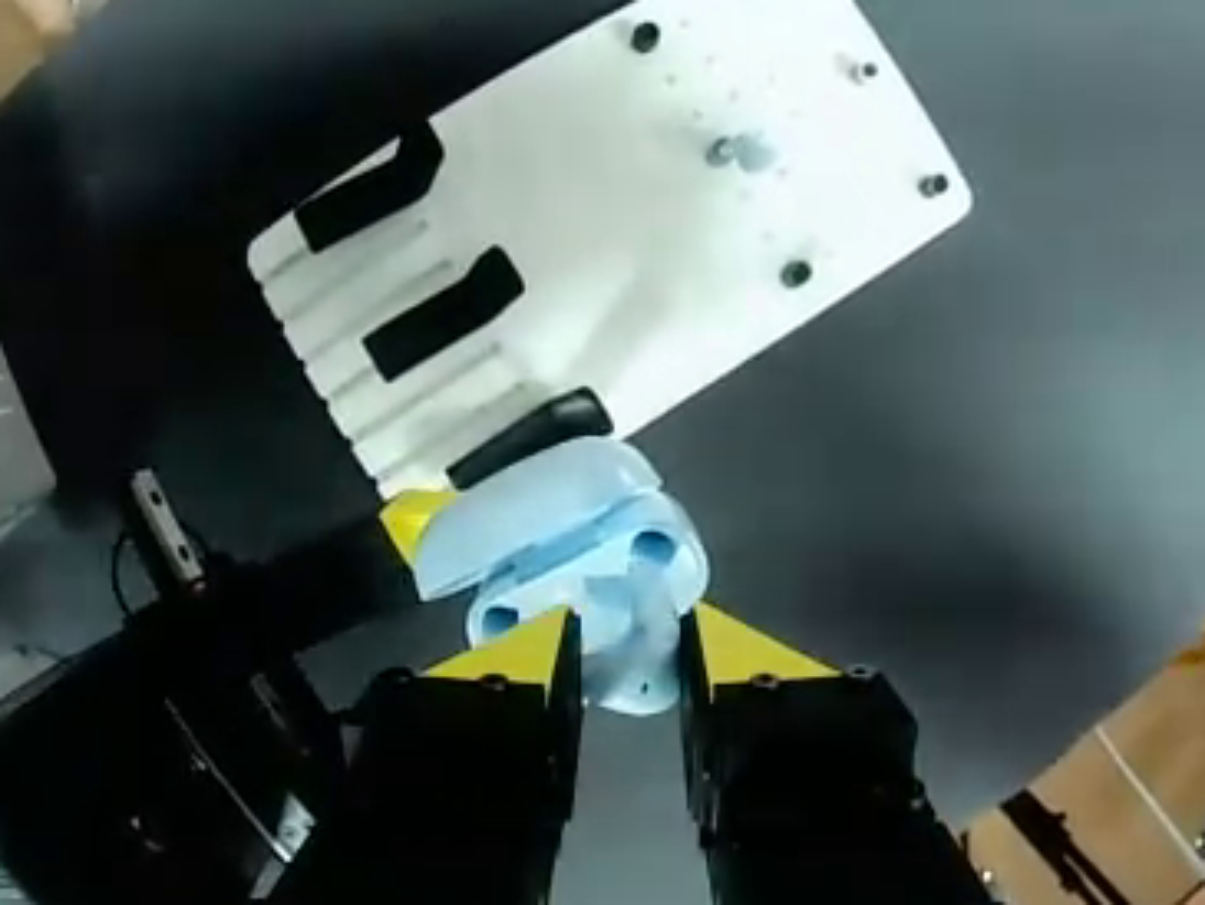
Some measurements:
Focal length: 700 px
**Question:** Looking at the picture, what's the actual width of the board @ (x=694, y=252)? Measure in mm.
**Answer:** 159 mm

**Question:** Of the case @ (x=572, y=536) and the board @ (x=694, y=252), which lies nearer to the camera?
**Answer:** the case

